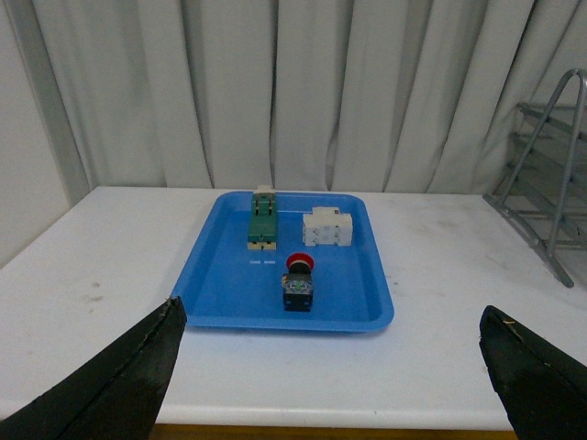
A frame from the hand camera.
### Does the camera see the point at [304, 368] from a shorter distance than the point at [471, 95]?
yes

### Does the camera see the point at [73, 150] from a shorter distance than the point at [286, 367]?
no

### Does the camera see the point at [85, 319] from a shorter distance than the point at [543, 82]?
yes

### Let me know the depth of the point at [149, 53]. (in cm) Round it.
60 centimetres

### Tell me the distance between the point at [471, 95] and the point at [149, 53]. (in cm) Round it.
54 centimetres

